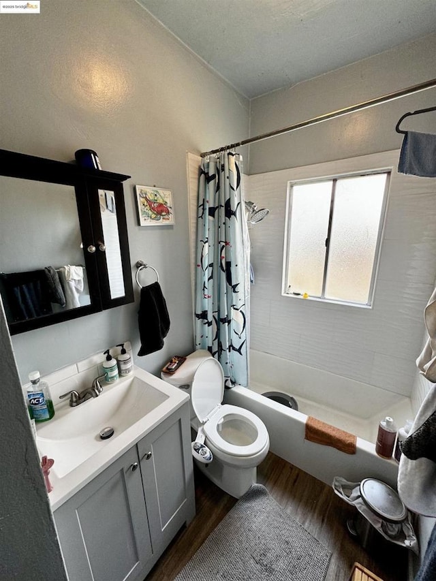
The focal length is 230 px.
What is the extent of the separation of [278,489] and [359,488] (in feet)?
1.64

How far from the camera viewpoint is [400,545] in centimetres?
114

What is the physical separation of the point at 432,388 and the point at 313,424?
0.98 metres

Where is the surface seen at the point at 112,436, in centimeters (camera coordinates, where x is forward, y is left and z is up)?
(111, 50, -70)

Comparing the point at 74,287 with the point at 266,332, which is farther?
the point at 266,332

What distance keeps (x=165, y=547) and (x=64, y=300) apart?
1365 mm

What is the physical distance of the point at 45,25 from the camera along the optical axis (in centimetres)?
94

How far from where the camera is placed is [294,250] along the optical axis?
221cm

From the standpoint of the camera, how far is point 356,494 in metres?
1.31

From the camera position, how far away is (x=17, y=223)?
37.6 inches

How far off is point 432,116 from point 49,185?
2.21m

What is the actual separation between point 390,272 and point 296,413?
1245 mm

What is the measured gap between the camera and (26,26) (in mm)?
894

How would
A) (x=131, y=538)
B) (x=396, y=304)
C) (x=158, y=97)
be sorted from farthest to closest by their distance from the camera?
1. (x=396, y=304)
2. (x=158, y=97)
3. (x=131, y=538)

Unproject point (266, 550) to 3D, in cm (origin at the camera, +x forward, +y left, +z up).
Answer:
(125, -26, -138)

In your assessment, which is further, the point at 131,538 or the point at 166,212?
the point at 166,212

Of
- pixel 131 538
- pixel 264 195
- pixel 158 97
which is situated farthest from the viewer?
pixel 264 195

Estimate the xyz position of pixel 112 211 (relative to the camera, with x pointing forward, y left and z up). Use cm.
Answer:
(123, 55, 41)

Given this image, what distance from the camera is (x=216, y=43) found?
57.5 inches

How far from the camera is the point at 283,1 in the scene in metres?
1.21

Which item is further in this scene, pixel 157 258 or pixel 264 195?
pixel 264 195

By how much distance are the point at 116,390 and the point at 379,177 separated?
226 cm

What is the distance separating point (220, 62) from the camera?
1.61m
